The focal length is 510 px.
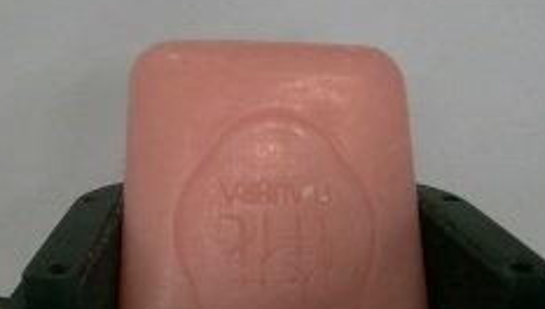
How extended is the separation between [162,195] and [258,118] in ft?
0.07

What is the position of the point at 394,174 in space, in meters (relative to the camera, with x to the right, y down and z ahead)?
(0.020, 0.003, 0.087)

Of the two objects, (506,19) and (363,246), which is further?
(506,19)

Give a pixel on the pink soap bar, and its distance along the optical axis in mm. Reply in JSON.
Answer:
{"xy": [272, 263], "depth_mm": 78}

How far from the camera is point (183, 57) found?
87 mm

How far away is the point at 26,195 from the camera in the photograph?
0.11 metres

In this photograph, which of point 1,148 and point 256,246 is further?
point 1,148

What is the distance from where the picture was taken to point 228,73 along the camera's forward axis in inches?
3.40

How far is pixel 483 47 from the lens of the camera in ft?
0.48

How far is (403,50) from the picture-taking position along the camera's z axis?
0.14 metres

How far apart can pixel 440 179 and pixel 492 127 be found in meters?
0.02

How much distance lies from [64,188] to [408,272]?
0.257 ft

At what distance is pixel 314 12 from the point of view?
0.14 m

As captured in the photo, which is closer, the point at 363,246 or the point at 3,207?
the point at 363,246

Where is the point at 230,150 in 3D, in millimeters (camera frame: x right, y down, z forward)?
(-7, 0, 82)

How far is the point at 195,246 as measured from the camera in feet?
0.25

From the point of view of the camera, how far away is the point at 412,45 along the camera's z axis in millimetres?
143

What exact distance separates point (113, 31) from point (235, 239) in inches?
3.10
